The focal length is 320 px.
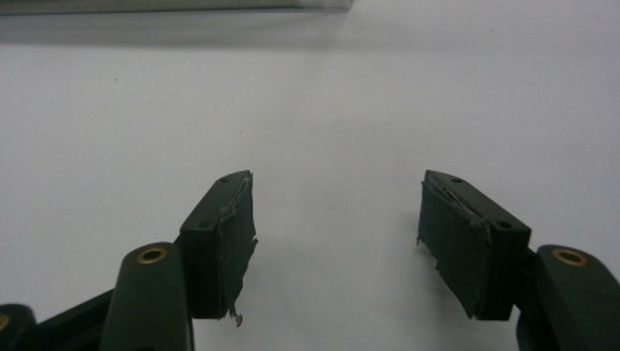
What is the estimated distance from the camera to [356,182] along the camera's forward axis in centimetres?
12.9

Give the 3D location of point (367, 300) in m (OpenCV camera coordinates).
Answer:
(0.019, 0.041, 0.104)

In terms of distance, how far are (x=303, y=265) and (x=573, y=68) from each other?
0.483ft

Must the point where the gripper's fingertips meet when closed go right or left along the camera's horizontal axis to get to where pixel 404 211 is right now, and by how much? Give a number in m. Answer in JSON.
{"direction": "right", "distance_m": 0.027}

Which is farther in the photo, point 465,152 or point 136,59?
point 136,59

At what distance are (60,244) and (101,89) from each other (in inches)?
4.22

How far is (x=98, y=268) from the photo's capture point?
129 millimetres

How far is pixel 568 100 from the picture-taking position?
5.20 inches

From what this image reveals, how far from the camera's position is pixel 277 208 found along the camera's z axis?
129 mm

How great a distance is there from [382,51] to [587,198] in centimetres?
11.2

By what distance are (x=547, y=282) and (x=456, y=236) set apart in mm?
20

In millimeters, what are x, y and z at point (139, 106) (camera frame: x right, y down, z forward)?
(-99, -40, 184)

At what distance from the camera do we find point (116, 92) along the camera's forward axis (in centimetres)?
19.5

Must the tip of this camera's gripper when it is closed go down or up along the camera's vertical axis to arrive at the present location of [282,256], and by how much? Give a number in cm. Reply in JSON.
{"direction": "down", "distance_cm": 2.4}

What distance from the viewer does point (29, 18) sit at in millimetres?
285

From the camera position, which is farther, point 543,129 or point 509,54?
point 509,54

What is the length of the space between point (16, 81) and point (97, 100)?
8.7 centimetres

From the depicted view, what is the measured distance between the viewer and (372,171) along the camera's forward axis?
130 mm

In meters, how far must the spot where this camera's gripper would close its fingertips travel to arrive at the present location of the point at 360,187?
0.019

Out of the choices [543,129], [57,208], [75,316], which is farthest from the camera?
[57,208]

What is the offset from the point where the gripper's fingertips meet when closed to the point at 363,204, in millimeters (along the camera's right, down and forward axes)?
(12, 5, 11)

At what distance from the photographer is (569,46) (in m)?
0.148

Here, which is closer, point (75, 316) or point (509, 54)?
point (75, 316)

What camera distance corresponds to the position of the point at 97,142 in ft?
0.567

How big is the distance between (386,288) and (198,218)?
0.067 meters

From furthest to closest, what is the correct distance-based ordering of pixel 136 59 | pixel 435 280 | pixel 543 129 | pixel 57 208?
1. pixel 136 59
2. pixel 57 208
3. pixel 543 129
4. pixel 435 280

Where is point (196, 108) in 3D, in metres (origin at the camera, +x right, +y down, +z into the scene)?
(-0.061, -0.036, 0.173)
